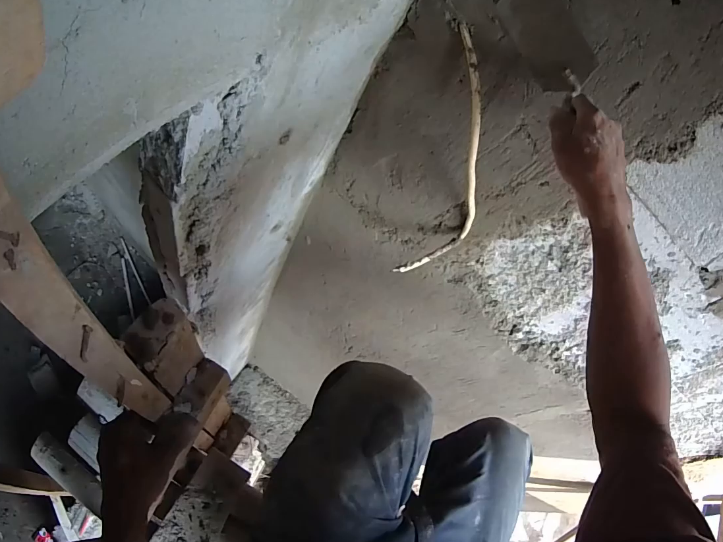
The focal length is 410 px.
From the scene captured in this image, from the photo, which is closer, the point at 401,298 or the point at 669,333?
the point at 669,333

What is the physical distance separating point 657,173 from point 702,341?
0.363m

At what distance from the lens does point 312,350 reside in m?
1.558

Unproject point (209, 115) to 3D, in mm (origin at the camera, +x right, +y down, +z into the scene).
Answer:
(-152, -146, 355)

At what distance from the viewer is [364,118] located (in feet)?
2.141

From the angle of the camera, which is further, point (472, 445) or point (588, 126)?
point (472, 445)

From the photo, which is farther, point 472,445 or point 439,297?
point 439,297

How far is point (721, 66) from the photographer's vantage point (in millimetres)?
276

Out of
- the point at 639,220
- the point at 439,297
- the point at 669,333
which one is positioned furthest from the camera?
the point at 439,297

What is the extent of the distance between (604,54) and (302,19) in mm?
344

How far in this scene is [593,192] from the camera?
12.50 inches

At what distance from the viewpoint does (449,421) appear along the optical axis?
50.92 inches

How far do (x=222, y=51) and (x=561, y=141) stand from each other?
31.5 centimetres

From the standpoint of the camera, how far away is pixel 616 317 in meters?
0.304

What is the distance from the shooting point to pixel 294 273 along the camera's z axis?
45.87 inches

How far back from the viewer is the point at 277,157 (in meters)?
0.538

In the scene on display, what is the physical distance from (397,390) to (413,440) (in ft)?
0.180

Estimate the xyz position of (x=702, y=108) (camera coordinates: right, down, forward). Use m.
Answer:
(0.395, -0.191, 0.323)

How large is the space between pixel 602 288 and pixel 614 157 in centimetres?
12.7

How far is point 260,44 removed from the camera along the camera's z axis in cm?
30.0

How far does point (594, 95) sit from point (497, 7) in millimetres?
164

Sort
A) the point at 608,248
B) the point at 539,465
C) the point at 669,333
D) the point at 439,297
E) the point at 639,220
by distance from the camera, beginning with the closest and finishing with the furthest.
the point at 608,248
the point at 639,220
the point at 669,333
the point at 439,297
the point at 539,465

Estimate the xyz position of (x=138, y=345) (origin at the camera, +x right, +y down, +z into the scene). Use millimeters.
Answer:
(-197, 67, 314)
